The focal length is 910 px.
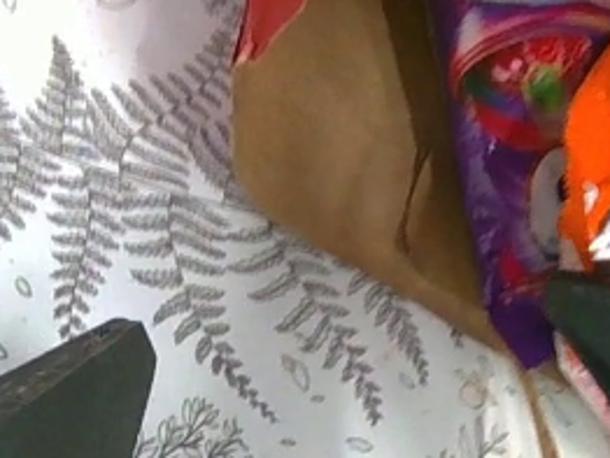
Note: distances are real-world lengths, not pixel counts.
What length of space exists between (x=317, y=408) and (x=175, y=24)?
3.93 inches

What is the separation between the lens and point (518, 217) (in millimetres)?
239

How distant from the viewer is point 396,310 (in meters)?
0.23

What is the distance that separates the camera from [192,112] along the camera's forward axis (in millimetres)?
222

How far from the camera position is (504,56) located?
0.25 meters

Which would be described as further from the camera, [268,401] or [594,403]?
[594,403]

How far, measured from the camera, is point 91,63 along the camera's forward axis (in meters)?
0.21

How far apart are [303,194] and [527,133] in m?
0.07

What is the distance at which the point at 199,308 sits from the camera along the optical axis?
0.671 feet

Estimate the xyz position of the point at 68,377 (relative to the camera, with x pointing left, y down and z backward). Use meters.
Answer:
(0.031, 0.020, -0.125)

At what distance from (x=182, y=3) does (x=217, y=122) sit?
0.106ft

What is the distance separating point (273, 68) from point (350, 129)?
0.088 ft

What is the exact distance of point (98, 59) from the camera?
0.21 meters

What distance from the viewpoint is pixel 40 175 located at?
0.644ft

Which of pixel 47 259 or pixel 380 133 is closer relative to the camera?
pixel 47 259

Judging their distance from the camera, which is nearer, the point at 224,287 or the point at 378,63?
the point at 224,287

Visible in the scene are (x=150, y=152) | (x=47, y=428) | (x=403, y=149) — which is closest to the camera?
(x=47, y=428)

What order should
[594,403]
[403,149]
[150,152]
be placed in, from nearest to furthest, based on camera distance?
[150,152] < [594,403] < [403,149]

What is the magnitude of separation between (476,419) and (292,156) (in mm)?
84

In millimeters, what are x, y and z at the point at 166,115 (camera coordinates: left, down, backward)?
(32, -27, -218)

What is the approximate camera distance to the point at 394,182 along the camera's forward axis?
0.25 m

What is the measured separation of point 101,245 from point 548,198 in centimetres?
11.7

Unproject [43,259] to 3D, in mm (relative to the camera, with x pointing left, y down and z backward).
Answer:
(52, 6, -190)
